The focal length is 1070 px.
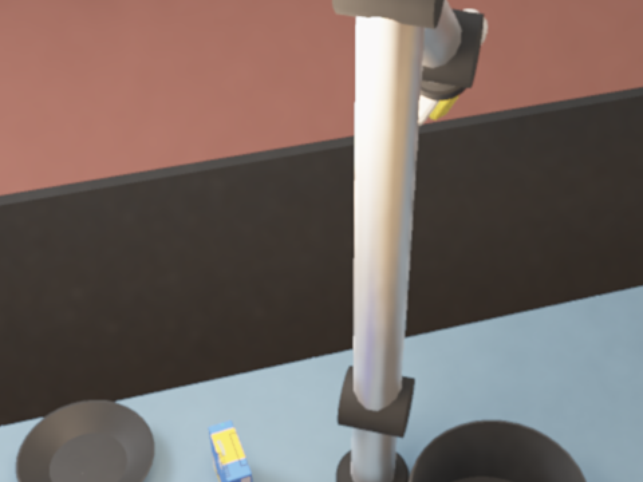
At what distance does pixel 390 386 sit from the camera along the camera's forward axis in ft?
3.608

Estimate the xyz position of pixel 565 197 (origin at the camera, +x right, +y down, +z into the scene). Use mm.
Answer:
(399, -71, 1718)

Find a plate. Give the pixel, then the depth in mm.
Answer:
(85, 458), 1317 mm

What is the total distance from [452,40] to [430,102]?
19.5 centimetres

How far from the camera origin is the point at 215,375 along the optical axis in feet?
5.899

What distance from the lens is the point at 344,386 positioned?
3.731 ft

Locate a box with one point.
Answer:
(232,470)

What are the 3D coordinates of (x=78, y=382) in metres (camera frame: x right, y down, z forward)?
(-0.385, 0.224, 1.719)

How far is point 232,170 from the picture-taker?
4.900 feet

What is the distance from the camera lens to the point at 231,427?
125.0 centimetres

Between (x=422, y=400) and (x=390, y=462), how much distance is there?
0.176 m

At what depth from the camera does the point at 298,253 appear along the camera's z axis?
5.396 feet

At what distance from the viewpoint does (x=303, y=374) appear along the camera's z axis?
141.0 centimetres

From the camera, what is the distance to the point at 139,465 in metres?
1.297
